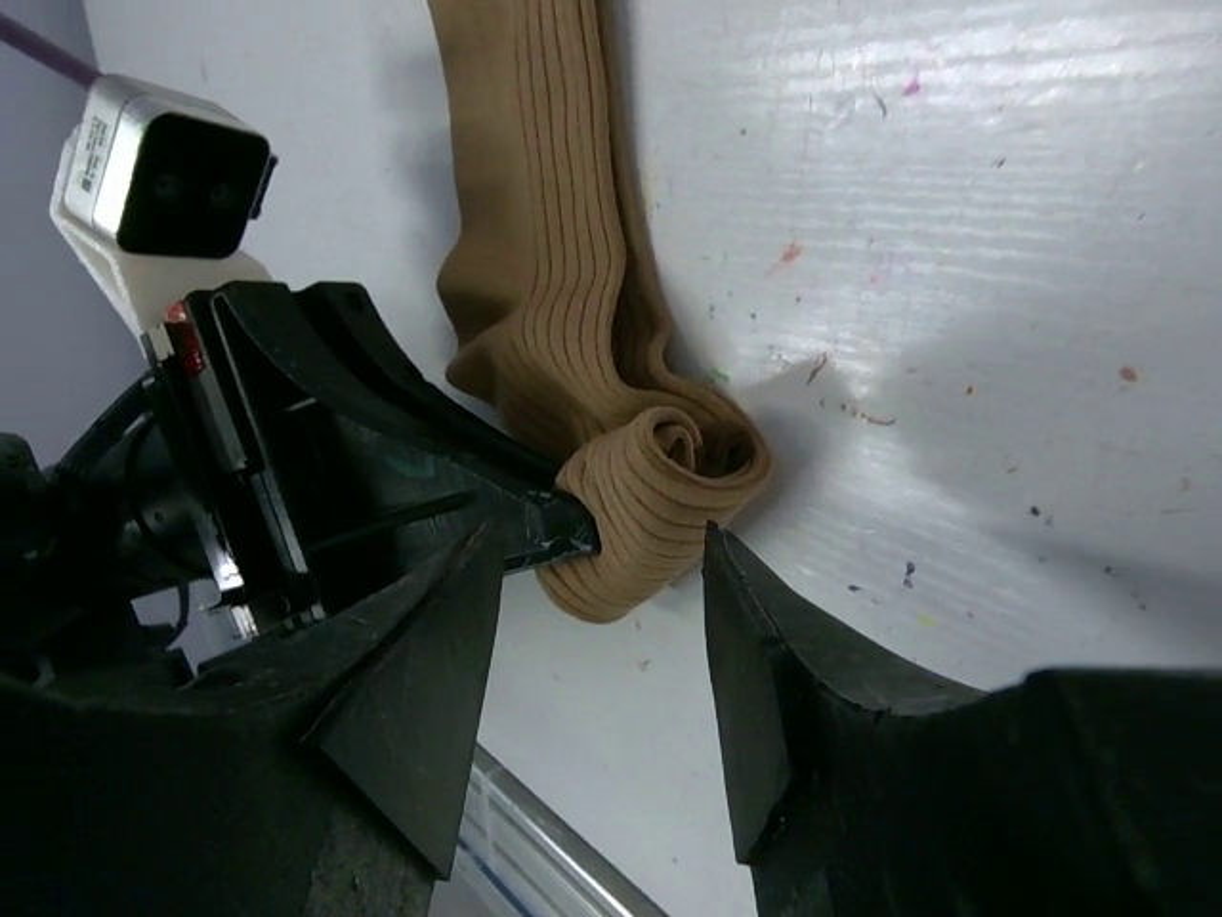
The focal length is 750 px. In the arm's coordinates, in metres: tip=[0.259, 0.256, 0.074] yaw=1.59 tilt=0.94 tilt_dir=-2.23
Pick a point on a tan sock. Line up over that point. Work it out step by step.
Tan sock: pixel (548, 287)
Going straight down, the gripper lands at: (763, 480)
Offset right in the picture ≈ -0.075 m
Offset up in the picture ≈ 0.039 m
Picture right, in the arm's axes = (cos(yaw), sin(yaw)) = (cos(1.59), sin(1.59)) = (-0.019, 1.000)
Picture up, in the arm's axes = (-sin(yaw), cos(yaw)) = (-1.000, -0.019)
Move = offset right × picture right + offset up × picture up = -0.075 × (-0.019, 1.000) + 0.039 × (-1.000, -0.019) = (-0.038, -0.076) m
New position = tip + move = (0.259, 0.256) + (-0.038, -0.076) = (0.221, 0.180) m
Distance to move = √((-0.038)² + (-0.076)²) = 0.085 m
Already lined up (within 0.02 m)? 0.085 ≥ 0.02, so no
